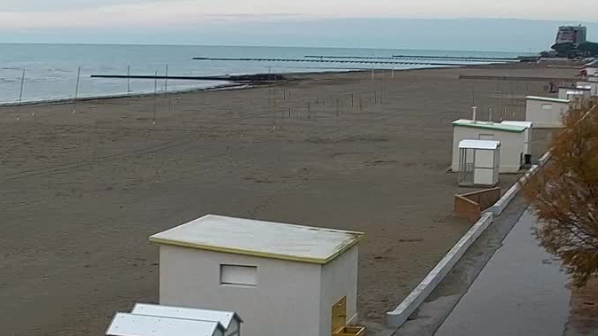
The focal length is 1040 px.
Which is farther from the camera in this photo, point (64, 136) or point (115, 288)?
point (64, 136)

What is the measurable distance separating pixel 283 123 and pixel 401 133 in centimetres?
778

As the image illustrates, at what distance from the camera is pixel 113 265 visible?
2154 cm

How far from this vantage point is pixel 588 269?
1470cm

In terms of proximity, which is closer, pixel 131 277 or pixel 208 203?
pixel 131 277

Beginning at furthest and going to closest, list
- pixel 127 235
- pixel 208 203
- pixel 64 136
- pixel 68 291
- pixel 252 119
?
pixel 252 119 → pixel 64 136 → pixel 208 203 → pixel 127 235 → pixel 68 291

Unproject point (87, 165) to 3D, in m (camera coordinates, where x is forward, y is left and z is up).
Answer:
(38.03, 7.64, 0.08)

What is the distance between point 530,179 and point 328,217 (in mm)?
11794

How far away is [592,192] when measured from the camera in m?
14.5

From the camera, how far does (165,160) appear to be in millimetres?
39342

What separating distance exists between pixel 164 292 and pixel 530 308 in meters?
5.96

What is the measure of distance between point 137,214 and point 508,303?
521 inches

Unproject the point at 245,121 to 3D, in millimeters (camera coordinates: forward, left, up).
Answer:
(57408, 2930, 2565)

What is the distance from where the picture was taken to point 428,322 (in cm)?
1609

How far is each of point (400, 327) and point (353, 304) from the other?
819 mm

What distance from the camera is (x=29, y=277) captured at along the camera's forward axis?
20.6m

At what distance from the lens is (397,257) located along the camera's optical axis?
72.2 ft

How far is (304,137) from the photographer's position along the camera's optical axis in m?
48.3

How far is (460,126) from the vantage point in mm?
35985

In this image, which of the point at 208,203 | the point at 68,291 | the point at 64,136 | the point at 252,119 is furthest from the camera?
the point at 252,119

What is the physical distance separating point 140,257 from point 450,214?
8.89 meters

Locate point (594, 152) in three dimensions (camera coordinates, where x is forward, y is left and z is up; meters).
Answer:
(14.18, -4.05, 0.21)

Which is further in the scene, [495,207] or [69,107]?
[69,107]
